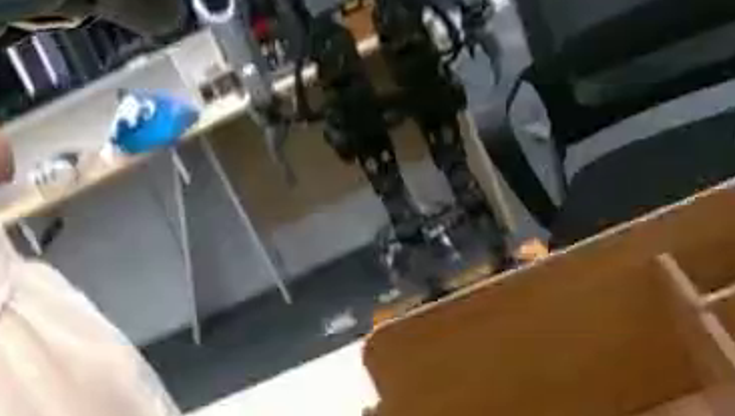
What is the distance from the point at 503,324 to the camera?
0.910ft

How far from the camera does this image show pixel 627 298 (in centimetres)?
27.8

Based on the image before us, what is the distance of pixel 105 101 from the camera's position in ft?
9.063

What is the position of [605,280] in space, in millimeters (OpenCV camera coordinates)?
(74, 23, 276)

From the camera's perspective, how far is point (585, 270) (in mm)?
275

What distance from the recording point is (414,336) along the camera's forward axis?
276 mm

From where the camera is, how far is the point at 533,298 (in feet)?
0.906

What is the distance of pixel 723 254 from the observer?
0.903 feet

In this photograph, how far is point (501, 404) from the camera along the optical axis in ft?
0.938

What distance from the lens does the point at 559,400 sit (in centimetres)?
28.7
